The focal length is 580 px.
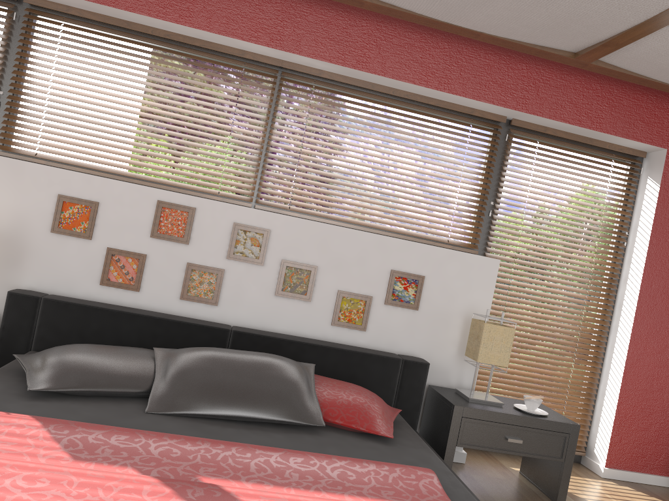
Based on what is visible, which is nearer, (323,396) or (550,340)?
(323,396)

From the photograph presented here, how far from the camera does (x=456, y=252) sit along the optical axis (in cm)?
333

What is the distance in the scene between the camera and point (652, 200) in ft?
12.1

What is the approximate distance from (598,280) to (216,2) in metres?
2.94

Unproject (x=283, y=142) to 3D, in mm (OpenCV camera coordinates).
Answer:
(-304, -650, 3484)

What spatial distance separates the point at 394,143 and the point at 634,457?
2493 mm

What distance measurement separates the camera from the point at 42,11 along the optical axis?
3.22 m

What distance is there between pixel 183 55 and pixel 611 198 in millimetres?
2825

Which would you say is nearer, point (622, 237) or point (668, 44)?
point (668, 44)

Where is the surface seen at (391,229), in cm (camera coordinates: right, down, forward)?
(35, -13, 354)

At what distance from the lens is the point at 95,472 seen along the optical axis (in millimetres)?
1522

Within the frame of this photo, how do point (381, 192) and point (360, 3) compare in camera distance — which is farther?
point (381, 192)

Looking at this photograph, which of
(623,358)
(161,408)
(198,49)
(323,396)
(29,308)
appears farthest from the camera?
(623,358)

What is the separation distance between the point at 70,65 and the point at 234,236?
1334 mm

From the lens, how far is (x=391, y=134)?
3545mm

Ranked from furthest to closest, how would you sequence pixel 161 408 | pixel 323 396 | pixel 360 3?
pixel 360 3
pixel 323 396
pixel 161 408

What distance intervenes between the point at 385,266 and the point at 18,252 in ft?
6.30

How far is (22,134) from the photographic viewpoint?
3.17 meters

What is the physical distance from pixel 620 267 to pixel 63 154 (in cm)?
349

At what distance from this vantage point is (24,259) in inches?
116

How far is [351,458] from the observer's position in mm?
2018

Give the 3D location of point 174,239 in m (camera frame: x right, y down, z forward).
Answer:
(-0.84, -0.06, 3.06)

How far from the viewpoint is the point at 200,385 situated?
231 cm
